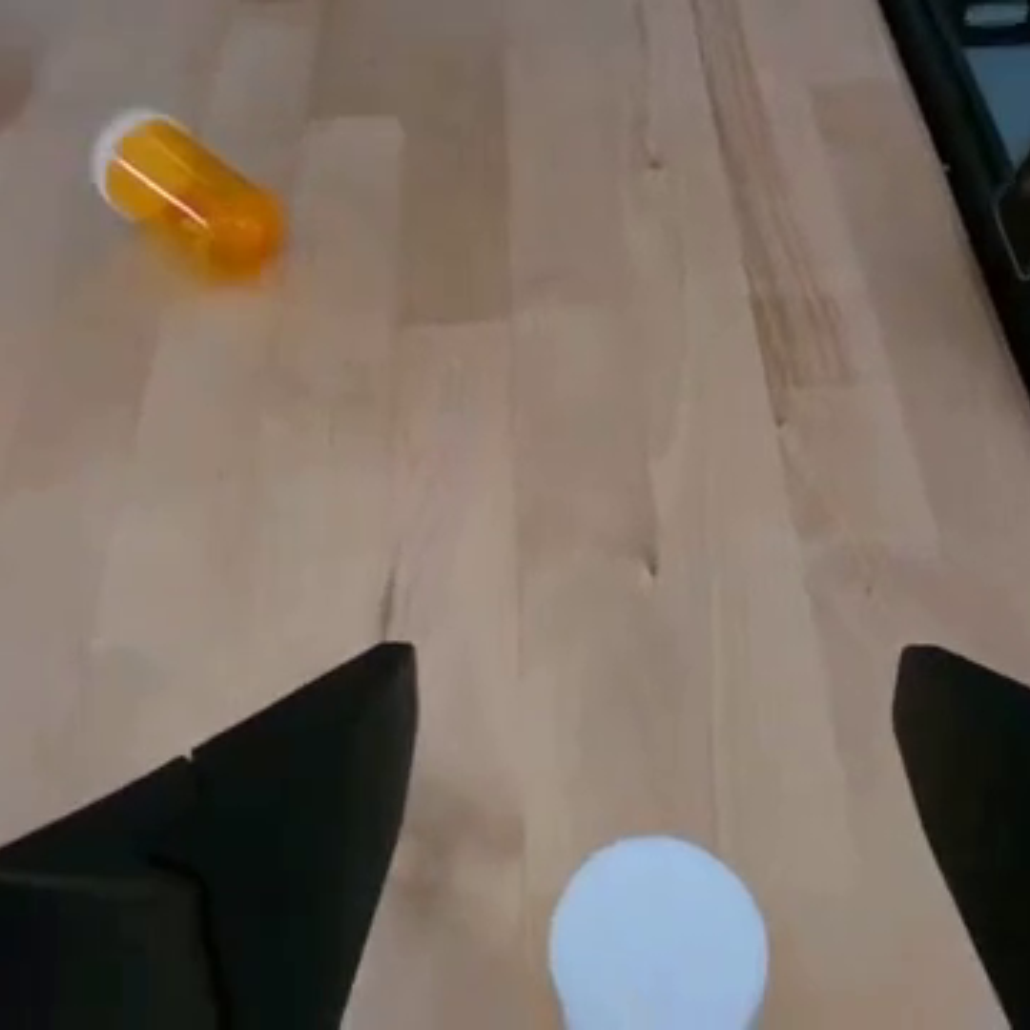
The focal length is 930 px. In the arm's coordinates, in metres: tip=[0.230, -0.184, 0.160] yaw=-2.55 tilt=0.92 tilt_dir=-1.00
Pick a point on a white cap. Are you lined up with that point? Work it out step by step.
White cap: pixel (659, 945)
Spot straight below the gripper: (582, 884)
Error right in the picture ≈ 0.015 m
Error up in the picture ≈ -0.013 m
Picture right, in the arm's axes = (cos(yaw), sin(yaw)) = (cos(-2.55), sin(-2.55)) = (-0.830, -0.558)
Picture up, in the arm's axes = (-sin(yaw), cos(yaw)) = (0.558, -0.830)
Move = error right × picture right + error up × picture up = 0.015 × (-0.830, -0.558) + (-0.013) × (0.558, -0.830) = (-0.020, 0.002) m
Goal = tip + move = (0.230, -0.184) + (-0.020, 0.002) = (0.210, -0.182) m
Length of the move = √((-0.020)² + 0.002²) = 0.02010 m
Lined up (within 0.02 m)? 0.02010 ≥ 0.02, so no
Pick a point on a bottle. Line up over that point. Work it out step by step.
Bottle: pixel (170, 184)
Spot straight below the gripper: (582, 884)
Error right in the picture ≈ -0.159 m
Error up in the picture ≈ 0.273 m
Picture right, in the arm's axes = (cos(yaw), sin(yaw)) = (cos(-2.55), sin(-2.55)) = (-0.830, -0.558)
Picture up, in the arm's axes = (-sin(yaw), cos(yaw)) = (0.558, -0.830)
Move = error right × picture right + error up × picture up = -0.159 × (-0.830, -0.558) + 0.273 × (0.558, -0.830) = (0.284, -0.138) m
Goal = tip + move = (0.230, -0.184) + (0.284, -0.138) = (0.514, -0.322) m
Length of the move = √(0.284² + (-0.138)²) = 0.316 m
Lined up already (within 0.02 m)? 0.316 ≥ 0.02, so no
